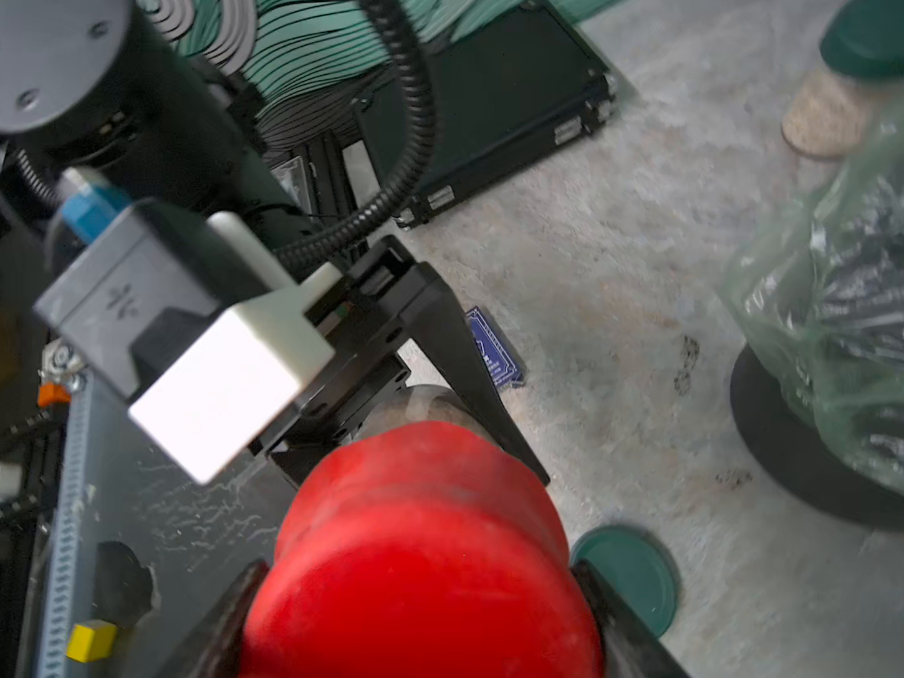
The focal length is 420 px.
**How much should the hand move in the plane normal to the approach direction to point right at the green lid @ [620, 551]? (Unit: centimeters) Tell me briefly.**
It's 17.4 centimeters right and 22.0 centimeters down.

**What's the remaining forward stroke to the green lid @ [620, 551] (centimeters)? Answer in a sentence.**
Along the tool axis, the green lid @ [620, 551] sits beyond the tool tip by 18.5 centimeters.

